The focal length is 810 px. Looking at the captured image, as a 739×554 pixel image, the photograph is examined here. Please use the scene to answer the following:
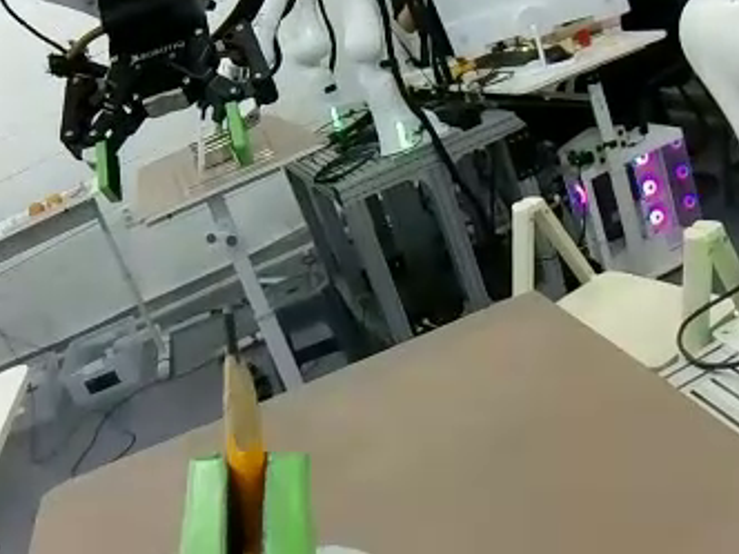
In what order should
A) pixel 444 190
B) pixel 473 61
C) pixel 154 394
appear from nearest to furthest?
1. pixel 444 190
2. pixel 473 61
3. pixel 154 394

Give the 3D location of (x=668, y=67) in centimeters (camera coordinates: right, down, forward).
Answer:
(128.7, -87.5, 320.8)

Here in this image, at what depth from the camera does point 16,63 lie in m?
3.821

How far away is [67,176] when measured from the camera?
4.038 m

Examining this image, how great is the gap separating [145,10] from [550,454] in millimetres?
454

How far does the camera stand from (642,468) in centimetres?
57.3

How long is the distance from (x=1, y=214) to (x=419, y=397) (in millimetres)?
3797

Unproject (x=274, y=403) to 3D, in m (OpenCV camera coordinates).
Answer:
(-0.101, 0.138, 0.867)

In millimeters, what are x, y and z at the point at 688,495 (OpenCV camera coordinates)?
(228, 150, 526)

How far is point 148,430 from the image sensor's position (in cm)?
324.2

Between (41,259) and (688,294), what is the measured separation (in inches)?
149.54

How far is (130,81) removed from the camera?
1.762ft

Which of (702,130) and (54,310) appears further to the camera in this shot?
(54,310)

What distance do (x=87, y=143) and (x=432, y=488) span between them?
37.7cm

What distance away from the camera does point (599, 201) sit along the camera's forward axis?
2.878 m

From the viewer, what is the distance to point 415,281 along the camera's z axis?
2.929m

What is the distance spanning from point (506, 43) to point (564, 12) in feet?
0.921

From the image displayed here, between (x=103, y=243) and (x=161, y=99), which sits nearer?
(x=161, y=99)

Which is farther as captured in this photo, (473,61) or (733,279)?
(473,61)

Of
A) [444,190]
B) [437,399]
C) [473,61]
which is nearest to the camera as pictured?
[437,399]

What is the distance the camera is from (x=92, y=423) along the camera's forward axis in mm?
3466

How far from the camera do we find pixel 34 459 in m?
3.307

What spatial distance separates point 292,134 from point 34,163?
1.896 metres
